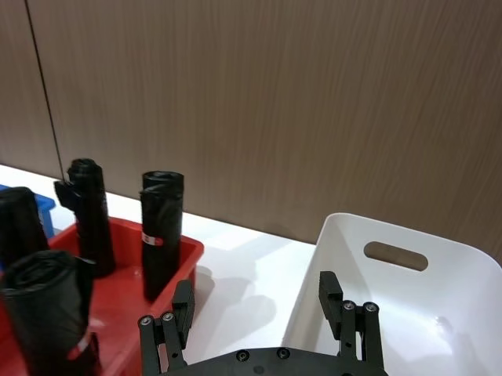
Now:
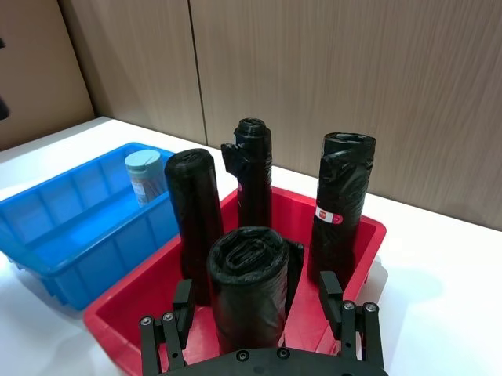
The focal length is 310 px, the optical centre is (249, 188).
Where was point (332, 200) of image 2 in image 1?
[153, 226]
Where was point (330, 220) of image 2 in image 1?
[153, 243]
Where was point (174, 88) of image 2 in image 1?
[24, 123]
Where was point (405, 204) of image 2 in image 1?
[240, 226]
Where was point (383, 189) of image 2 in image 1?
[222, 215]
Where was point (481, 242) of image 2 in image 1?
[289, 251]
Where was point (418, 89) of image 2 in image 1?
[235, 135]
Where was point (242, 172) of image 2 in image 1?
[77, 207]
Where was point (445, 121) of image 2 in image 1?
[256, 160]
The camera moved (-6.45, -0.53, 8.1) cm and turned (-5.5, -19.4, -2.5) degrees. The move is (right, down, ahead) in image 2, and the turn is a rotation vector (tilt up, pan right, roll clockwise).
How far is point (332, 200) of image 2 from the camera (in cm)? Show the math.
Match in image 1: (153, 226)
Lens distortion: small
With the camera's turn undone = (153, 226) rotated by (5.5, 19.4, 2.5) degrees = (260, 193)
Parallax in x = 260 − 332 = -72 px
Pixels from centre = 260 − 249 = 11 px
Depth = (focal length × move right − pixels from centre × move ahead) / parallax = (310 × (-6.45) − 11 × 8.1) / (-72) = (-1999.5 − 89.1) / (-72) = -2088.6 / (-72) = 29.0 cm
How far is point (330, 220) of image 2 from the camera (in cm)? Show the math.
Match in image 1: (153, 243)
Lens distortion: small
With the camera's turn undone = (153, 243) rotated by (5.5, 19.4, 2.5) degrees = (260, 209)
Parallax in x = 260 − 330 = -70 px
Pixels from centre = 260 − 249 = 11 px
Depth = (focal length × move right − pixels from centre × move ahead) / parallax = (310 × (-6.45) − 11 × 8.1) / (-70) = (-1999.5 − 89.1) / (-70) = -2088.6 / (-70) = 29.8 cm
